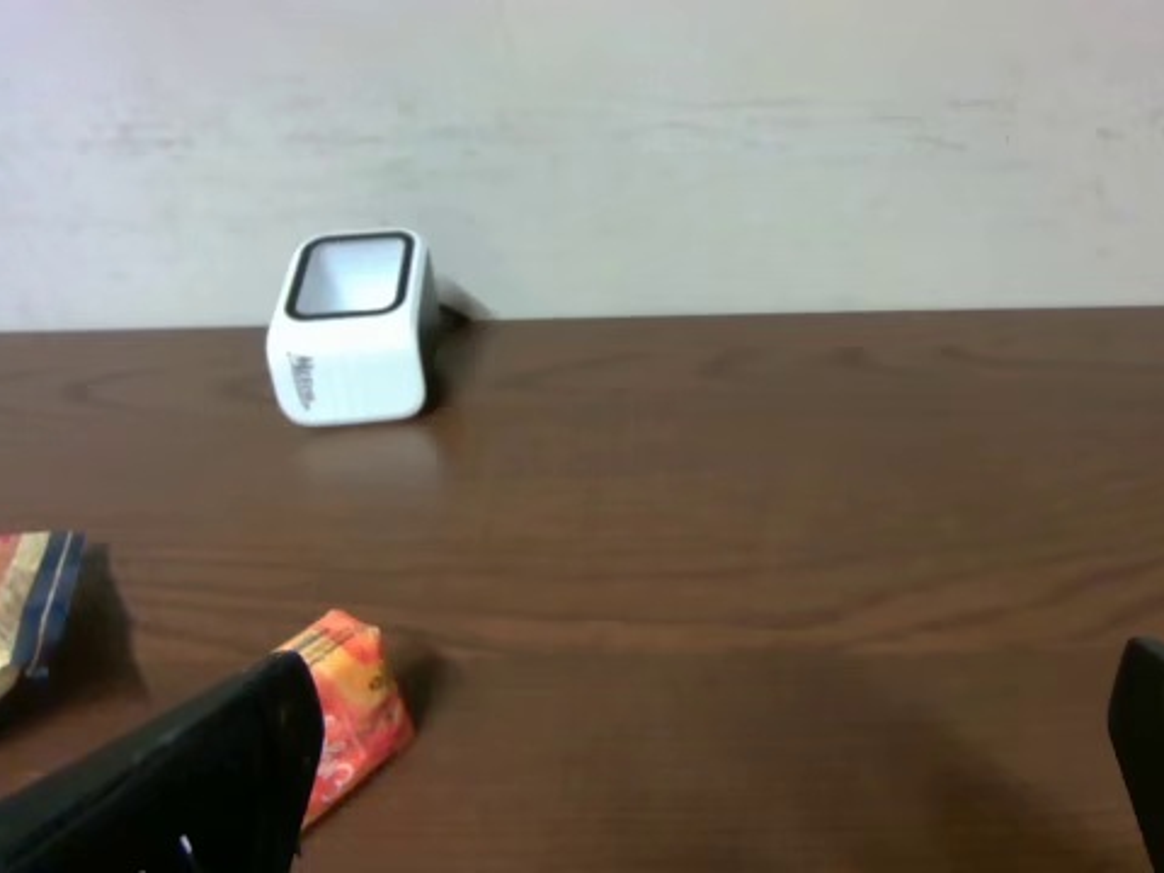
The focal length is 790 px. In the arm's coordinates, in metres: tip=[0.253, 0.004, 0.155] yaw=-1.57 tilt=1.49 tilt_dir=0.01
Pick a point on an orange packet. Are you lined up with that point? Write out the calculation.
Orange packet: at (338, 646)
Where the gripper would land if lowered vertically: below the image
Error right in the image: about -0.124 m
Error up in the image: about 0.121 m
Image right, in the arm's axes = (cos(yaw), sin(yaw)) = (cos(-1.57), sin(-1.57)) = (0.001, -1.000)
Image up, in the arm's axes = (-sin(yaw), cos(yaw)) = (1.000, 0.001)
Move = error right * image right + error up * image up = -0.124 * (0.001, -1.000) + 0.121 * (1.000, 0.001) = (0.121, 0.124) m
Target = tip + move = (0.253, 0.004) + (0.121, 0.124) = (0.374, 0.128) m
Length of the move = sqrt(0.121^2 + 0.124^2) = 0.173 m
Lined up (within 0.02 m)? 0.173 >= 0.02, so no
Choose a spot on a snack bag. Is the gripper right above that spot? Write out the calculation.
Snack bag: at (6, 578)
Where the gripper would land if lowered vertically: below the image
Error right in the image: about -0.281 m
Error up in the image: about 0.171 m
Image right, in the arm's axes = (cos(yaw), sin(yaw)) = (cos(-1.57), sin(-1.57)) = (0.001, -1.000)
Image up, in the arm's axes = (-sin(yaw), cos(yaw)) = (1.000, 0.001)
Move = error right * image right + error up * image up = -0.281 * (0.001, -1.000) + 0.171 * (1.000, 0.001) = (0.171, 0.281) m
Target = tip + move = (0.253, 0.004) + (0.171, 0.281) = (0.424, 0.285) m
Length of the move = sqrt(0.171^2 + 0.281^2) = 0.329 m
Lined up (within 0.02 m)? 0.329 >= 0.02, so no
